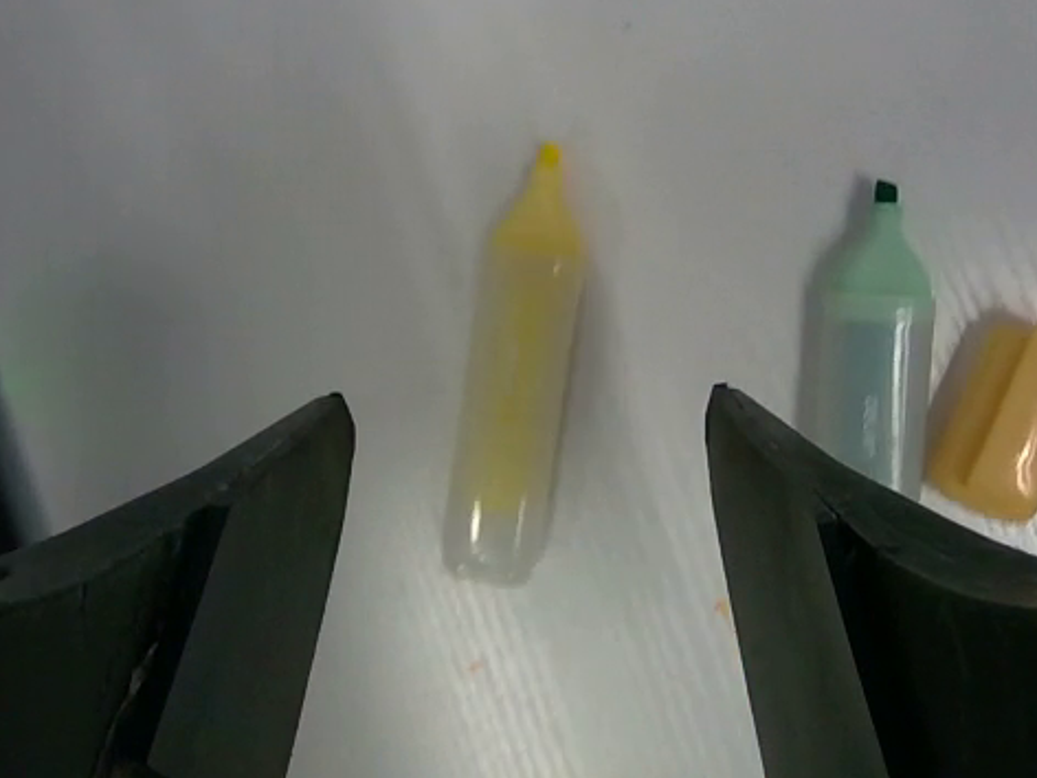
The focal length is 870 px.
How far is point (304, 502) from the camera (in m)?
0.122
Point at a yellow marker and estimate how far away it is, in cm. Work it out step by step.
Pixel: (537, 258)
Edges: (487, 581), (551, 144)
Apparent span = sqrt((551 - 487)^2 + (581 - 144)^2) = 442 px
True span ≈ 10.5 cm
Depth = focal length * true span / apparent span = 870 * 10.5 / 442 = 20.7 cm
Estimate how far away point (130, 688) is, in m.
0.073
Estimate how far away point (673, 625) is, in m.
0.202
